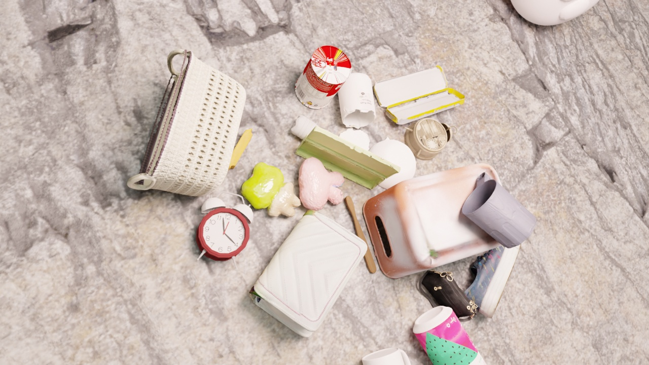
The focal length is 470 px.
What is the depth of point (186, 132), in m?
0.75
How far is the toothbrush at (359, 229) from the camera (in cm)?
95.8
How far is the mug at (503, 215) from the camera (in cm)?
86.7
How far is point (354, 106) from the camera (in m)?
0.96
